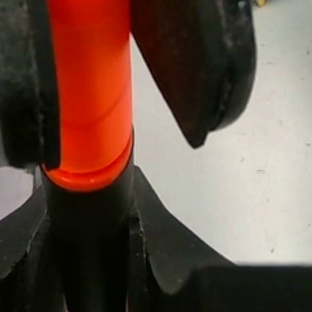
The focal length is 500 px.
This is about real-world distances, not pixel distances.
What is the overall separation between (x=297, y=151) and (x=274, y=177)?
29mm

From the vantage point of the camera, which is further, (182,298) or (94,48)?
(94,48)

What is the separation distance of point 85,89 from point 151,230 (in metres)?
0.034

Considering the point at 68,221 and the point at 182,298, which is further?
the point at 68,221

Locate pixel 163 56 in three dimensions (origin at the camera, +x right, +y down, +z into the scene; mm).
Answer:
(1, -13, 62)

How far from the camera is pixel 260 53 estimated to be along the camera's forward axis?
18.80 inches

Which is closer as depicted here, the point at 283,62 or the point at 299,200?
the point at 299,200

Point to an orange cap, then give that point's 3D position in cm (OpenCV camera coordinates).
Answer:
(85, 49), at (-1.0, -1.5, 6.7)

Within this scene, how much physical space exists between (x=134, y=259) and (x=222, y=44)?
0.045 m

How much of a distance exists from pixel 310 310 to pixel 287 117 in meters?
0.422

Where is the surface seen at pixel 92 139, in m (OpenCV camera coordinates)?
(-0.011, -0.003, 0.081)

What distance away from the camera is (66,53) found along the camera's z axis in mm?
67

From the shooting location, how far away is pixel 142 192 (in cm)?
12.0

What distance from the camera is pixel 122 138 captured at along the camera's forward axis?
8.5 cm

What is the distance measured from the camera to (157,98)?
488 mm

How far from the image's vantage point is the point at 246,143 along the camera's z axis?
44.0 centimetres

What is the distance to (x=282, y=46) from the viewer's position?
18.67 inches

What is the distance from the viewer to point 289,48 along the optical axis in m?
0.470
